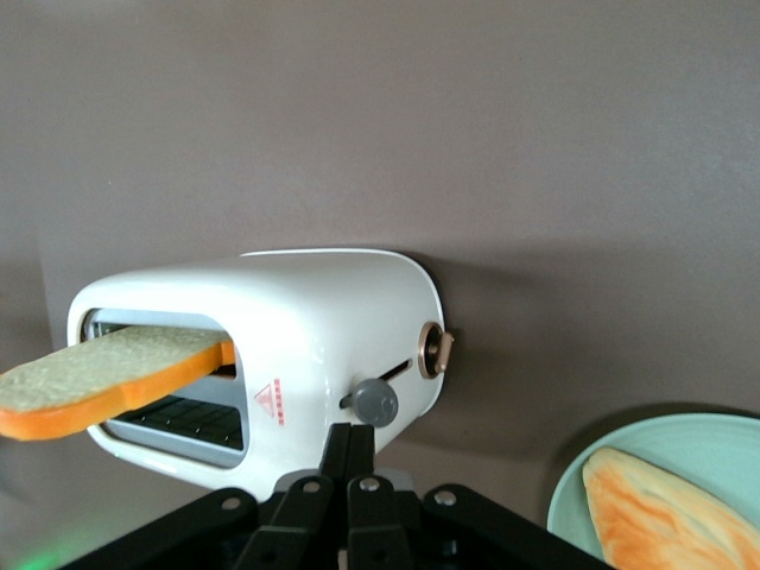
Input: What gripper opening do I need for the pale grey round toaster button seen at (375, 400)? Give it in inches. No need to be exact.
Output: 1 inch
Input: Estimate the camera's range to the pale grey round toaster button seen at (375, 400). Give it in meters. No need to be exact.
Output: 0.22 meters
